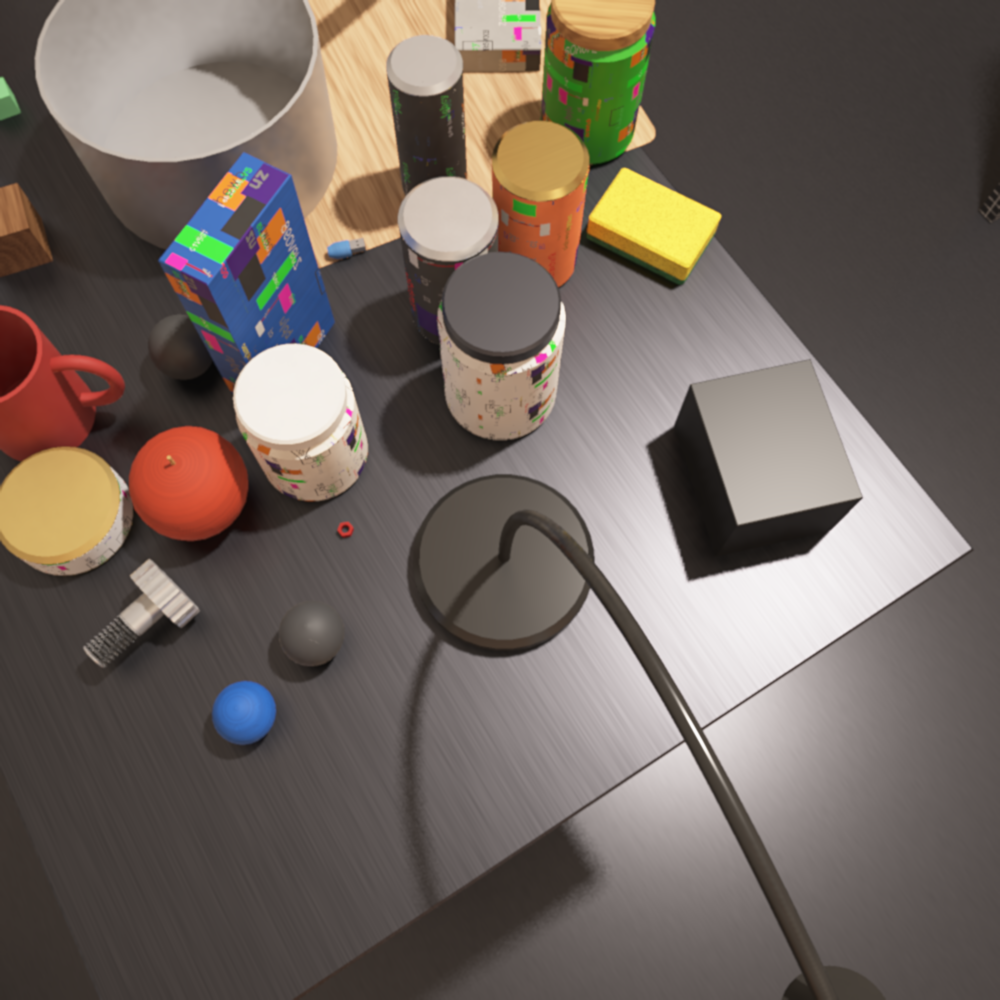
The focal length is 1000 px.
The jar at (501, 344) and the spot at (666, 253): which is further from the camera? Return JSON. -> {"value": "spot at (666, 253)"}
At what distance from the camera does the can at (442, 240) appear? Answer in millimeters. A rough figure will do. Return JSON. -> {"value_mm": 648}
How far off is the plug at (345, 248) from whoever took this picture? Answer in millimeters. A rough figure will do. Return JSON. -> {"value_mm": 776}
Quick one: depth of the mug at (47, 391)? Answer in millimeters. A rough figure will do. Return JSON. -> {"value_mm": 667}
